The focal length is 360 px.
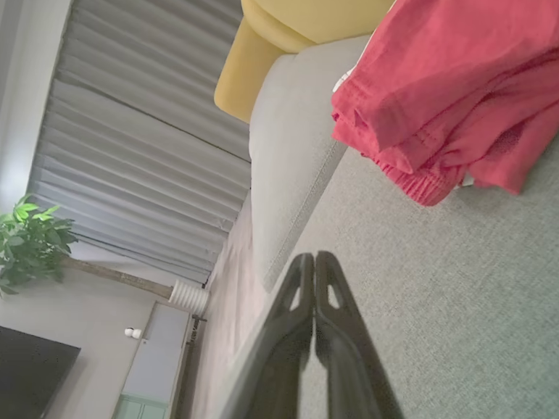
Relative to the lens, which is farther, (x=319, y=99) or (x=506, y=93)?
(x=319, y=99)

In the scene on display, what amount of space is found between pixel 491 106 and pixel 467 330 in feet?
0.35

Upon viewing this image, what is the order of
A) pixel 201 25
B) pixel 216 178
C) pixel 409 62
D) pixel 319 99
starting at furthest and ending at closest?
pixel 216 178 > pixel 201 25 > pixel 319 99 > pixel 409 62

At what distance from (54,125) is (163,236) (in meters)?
1.55

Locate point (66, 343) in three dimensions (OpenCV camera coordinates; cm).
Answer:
(-173.2, 109.7, 295.0)

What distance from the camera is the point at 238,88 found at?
2.92 m

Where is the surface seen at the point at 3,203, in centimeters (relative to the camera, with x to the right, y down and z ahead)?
(-283.2, -5.8, 386.7)

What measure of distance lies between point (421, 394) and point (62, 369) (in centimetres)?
316.5

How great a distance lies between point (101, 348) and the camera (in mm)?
3052

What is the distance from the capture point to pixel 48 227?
3343mm

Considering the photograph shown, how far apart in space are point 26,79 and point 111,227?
5.330 ft

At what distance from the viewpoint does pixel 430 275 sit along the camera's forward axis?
7.60 inches

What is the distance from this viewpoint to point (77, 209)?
4.10 metres

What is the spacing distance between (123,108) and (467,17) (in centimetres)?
405.4

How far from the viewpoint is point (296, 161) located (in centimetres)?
72.4

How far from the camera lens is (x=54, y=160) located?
153.02 inches

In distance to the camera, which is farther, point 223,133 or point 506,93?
point 223,133

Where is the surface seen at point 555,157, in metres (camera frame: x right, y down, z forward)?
(0.125, -0.024, 0.152)

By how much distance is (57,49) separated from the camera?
3382mm

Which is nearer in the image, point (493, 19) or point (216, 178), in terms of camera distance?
point (493, 19)

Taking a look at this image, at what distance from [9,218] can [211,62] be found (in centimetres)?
234.5

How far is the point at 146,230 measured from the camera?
4260 millimetres

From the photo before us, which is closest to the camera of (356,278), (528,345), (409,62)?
(528,345)
